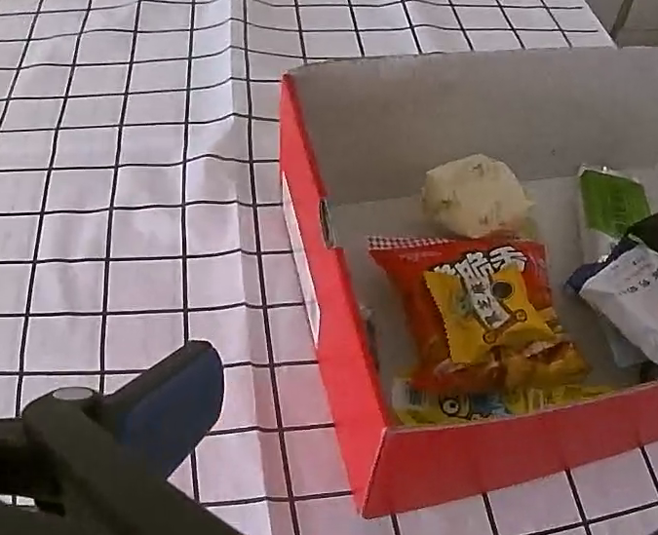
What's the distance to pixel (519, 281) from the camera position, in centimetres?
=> The depth is 36.0 centimetres.
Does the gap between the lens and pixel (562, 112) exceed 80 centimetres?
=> Nope
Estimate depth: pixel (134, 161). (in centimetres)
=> 47.0 centimetres or so.
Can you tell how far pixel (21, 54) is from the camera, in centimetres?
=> Approximately 53.3 centimetres.
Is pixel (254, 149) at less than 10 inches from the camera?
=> Nope
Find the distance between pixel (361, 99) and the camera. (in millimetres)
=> 396 millimetres from the camera.
